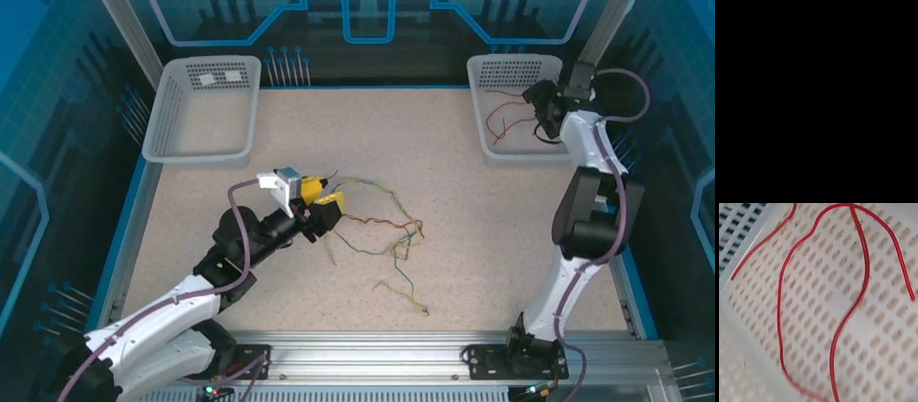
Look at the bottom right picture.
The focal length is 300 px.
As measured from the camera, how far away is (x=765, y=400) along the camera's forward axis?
25.8 cm

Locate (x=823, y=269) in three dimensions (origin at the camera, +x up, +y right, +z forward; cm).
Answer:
(3.0, 0.5, 26.3)

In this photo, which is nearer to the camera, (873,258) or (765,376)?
(873,258)

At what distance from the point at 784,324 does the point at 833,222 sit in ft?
0.34

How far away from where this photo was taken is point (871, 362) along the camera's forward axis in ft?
0.77

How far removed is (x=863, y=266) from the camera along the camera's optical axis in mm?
244

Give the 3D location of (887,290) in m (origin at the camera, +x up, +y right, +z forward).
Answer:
(0.010, 0.054, 0.233)

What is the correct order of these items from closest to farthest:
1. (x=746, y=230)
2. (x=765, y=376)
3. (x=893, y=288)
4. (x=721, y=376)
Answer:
1. (x=893, y=288)
2. (x=721, y=376)
3. (x=765, y=376)
4. (x=746, y=230)

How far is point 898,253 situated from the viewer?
0.748 ft

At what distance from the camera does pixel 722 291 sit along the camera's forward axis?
1.068ft

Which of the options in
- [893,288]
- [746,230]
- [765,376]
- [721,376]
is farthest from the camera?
[746,230]

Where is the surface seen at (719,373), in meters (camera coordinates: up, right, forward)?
(-0.062, -0.087, 0.258)

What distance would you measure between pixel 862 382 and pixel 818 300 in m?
0.08

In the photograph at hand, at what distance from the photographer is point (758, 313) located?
0.30 m

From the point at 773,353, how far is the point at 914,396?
0.435 ft

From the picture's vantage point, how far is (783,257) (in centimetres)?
28.8

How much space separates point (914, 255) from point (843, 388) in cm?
12.0

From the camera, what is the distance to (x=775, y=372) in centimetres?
27.9

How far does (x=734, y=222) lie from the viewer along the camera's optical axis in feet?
0.95

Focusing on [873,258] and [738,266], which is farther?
[738,266]

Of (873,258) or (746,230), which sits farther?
(746,230)

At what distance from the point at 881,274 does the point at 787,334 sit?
0.10 metres

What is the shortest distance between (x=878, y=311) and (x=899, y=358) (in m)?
0.04
